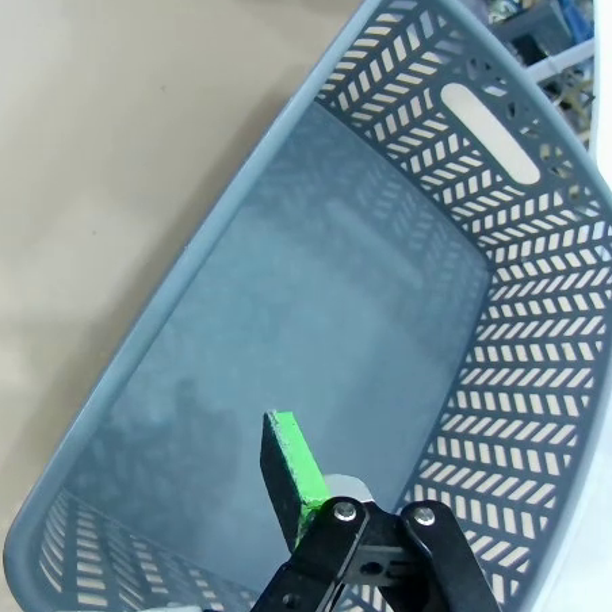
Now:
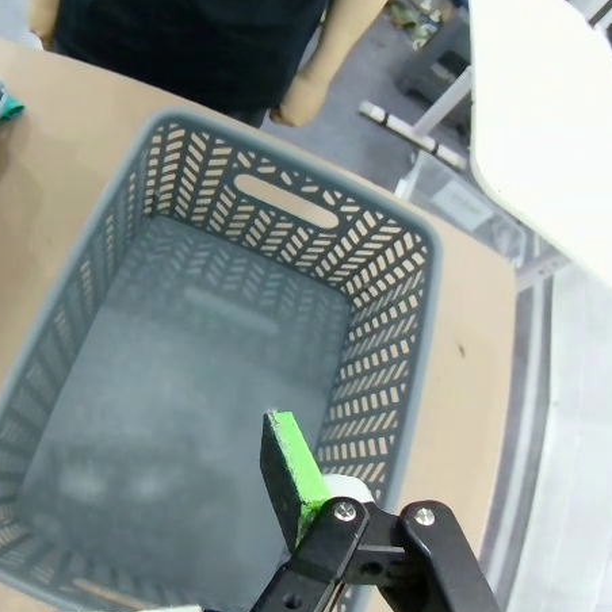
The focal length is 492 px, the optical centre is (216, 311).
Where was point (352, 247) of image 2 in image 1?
[534, 213]
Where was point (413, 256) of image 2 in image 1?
[597, 248]
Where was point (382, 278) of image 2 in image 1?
[547, 258]
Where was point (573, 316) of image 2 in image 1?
hidden
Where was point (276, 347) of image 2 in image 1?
[416, 302]
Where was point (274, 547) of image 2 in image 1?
hidden
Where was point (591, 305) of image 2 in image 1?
hidden
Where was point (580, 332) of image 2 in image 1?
hidden
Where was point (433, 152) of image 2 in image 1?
hidden
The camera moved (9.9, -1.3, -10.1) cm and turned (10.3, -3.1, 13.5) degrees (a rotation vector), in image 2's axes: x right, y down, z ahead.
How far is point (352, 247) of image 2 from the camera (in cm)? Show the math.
Same point in image 1: (534, 213)
Lens distortion: too large to triangulate
Estimated depth ≈ 36.9 cm
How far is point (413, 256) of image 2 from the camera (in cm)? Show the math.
Same point in image 1: (597, 248)
Lens distortion: too large to triangulate
Estimated depth ≈ 33.9 cm
